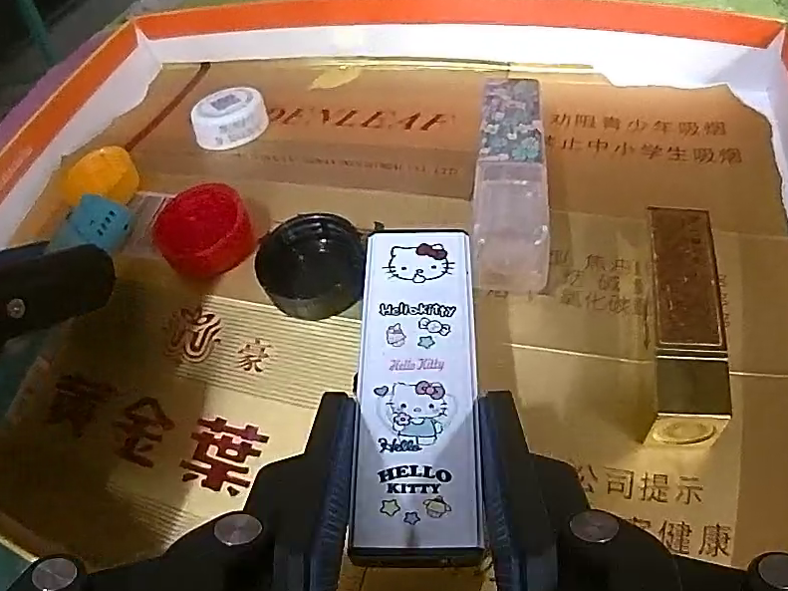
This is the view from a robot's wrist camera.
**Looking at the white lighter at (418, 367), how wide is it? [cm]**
2.5 centimeters

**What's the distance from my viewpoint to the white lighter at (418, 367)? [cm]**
12.6 centimeters

